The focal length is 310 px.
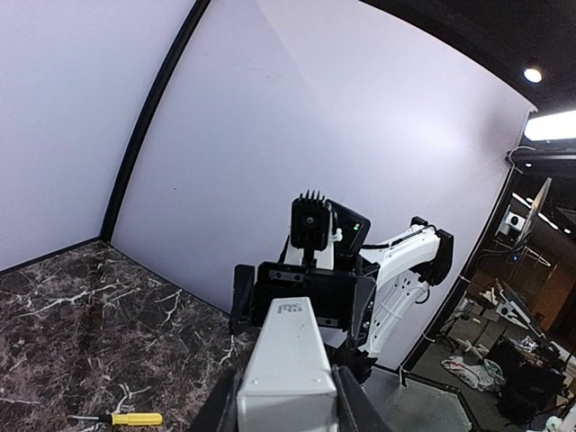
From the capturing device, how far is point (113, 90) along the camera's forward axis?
0.64 metres

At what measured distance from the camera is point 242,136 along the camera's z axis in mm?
791

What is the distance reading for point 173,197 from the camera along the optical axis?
2.761ft

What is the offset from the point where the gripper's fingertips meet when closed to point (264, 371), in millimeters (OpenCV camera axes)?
(-8, -4, -1)

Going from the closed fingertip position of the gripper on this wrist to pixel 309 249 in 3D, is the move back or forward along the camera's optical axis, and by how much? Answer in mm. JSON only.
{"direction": "forward", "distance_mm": 201}

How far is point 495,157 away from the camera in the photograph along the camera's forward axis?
0.71 meters

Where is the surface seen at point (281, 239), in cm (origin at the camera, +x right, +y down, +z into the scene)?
(0.2, 5.9, 81.5)

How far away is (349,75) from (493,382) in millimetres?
3595

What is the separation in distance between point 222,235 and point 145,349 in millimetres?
389

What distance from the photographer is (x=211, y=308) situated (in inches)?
30.52

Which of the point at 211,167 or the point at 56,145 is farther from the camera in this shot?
the point at 211,167

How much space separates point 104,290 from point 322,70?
0.76 metres

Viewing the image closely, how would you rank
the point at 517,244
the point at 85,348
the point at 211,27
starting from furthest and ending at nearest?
the point at 211,27 → the point at 517,244 → the point at 85,348

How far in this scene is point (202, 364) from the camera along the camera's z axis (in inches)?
22.04

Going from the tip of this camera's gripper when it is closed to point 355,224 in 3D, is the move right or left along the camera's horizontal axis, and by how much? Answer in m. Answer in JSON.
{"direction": "right", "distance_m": 0.089}

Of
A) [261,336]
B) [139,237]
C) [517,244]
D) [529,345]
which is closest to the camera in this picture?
[261,336]

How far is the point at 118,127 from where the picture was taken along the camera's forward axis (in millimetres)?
730

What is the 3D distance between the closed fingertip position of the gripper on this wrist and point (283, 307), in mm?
96

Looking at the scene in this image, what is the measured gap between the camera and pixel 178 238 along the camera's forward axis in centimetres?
85.5

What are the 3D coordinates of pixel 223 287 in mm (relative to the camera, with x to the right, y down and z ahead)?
(-162, 199, 855)

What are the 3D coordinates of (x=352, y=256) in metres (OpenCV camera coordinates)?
(0.091, 0.050, 0.382)

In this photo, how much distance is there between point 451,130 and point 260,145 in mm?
514

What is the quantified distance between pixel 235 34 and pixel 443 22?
89.59 inches

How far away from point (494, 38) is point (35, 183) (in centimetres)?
298.9

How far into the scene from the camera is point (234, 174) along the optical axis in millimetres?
808

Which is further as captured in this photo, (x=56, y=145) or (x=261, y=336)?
(x=56, y=145)

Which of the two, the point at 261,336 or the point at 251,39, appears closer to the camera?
the point at 261,336
